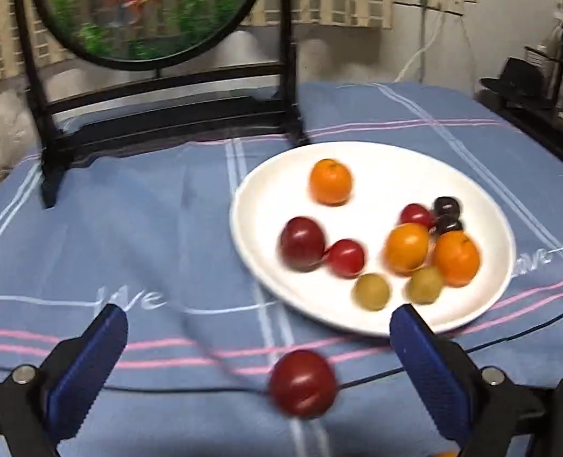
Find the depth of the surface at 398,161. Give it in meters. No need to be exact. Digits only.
0.36
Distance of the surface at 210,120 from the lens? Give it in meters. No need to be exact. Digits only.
0.42
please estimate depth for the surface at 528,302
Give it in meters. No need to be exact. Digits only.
0.23
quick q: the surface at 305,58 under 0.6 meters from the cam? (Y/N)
N
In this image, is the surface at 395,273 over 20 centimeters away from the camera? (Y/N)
Y
